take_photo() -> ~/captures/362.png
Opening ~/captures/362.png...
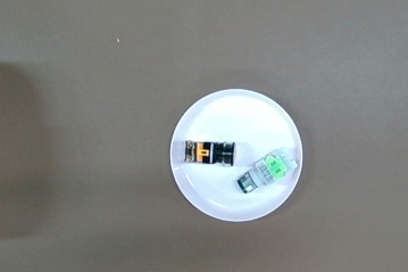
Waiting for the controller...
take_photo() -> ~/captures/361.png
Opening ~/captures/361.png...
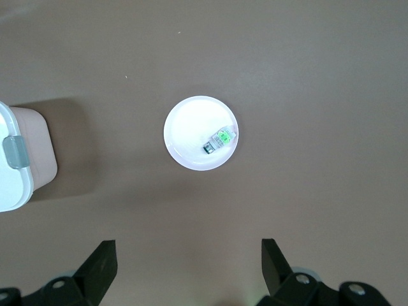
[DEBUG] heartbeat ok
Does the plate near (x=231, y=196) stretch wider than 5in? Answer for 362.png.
Yes
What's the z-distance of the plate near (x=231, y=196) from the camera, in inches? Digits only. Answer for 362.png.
24.8
